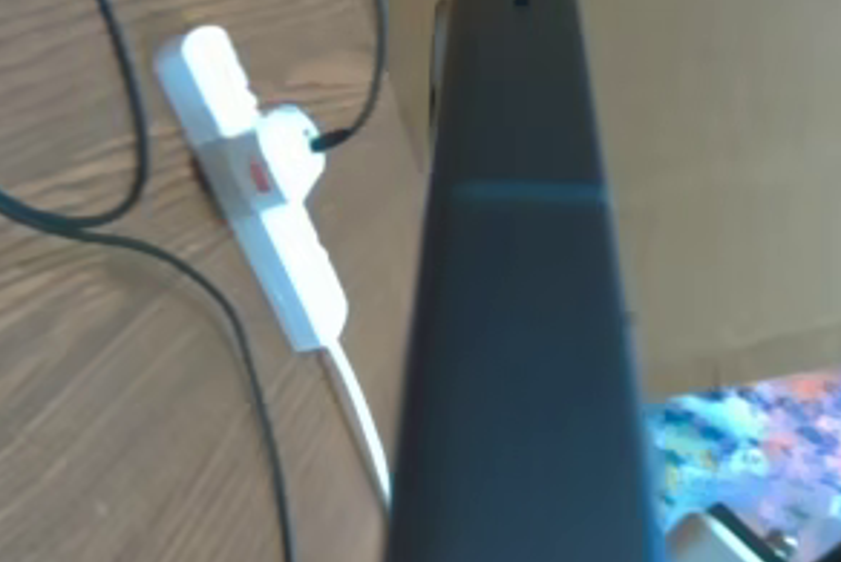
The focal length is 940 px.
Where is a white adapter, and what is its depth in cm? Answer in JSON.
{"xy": [252, 148], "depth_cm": 53.5}
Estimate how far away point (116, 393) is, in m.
0.442
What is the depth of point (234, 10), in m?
0.638
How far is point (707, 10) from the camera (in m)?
0.828
